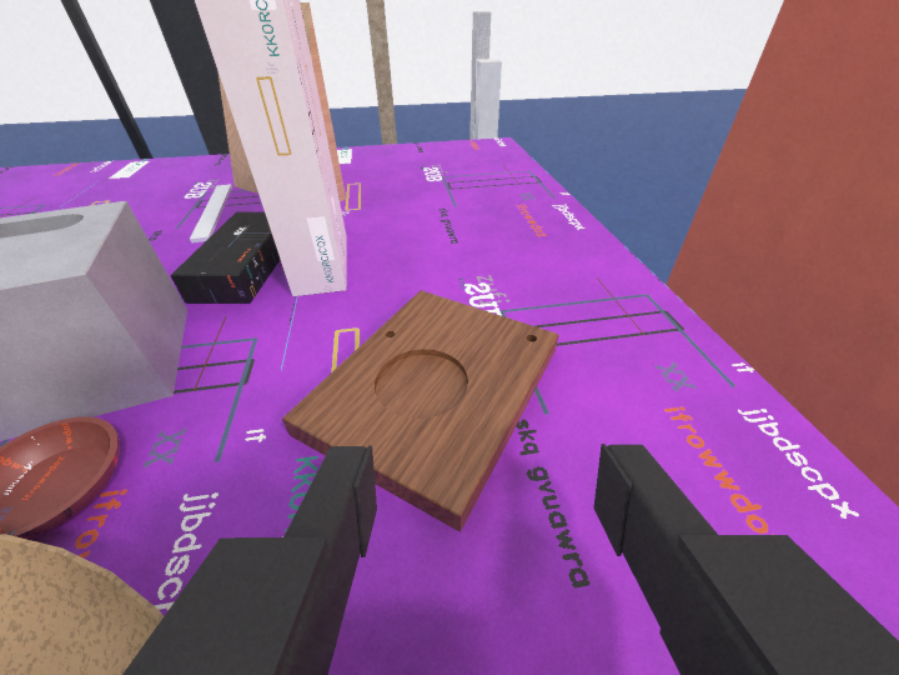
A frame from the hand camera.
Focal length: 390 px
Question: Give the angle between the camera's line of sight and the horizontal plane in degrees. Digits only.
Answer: 41

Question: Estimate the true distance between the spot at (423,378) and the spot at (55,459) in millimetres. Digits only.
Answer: 158

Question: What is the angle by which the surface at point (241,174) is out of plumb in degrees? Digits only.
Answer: 14

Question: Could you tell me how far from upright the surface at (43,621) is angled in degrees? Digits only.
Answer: 54

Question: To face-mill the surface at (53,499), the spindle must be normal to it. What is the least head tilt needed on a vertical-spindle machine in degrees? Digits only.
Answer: 0

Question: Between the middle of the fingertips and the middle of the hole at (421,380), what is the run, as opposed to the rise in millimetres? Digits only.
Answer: 67

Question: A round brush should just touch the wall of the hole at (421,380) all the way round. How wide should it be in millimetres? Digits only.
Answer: 43

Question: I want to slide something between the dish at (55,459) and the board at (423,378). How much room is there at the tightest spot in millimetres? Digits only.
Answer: 63

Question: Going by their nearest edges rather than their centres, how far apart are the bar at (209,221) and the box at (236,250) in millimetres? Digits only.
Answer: 27

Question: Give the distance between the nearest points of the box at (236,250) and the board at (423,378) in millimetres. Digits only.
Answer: 97

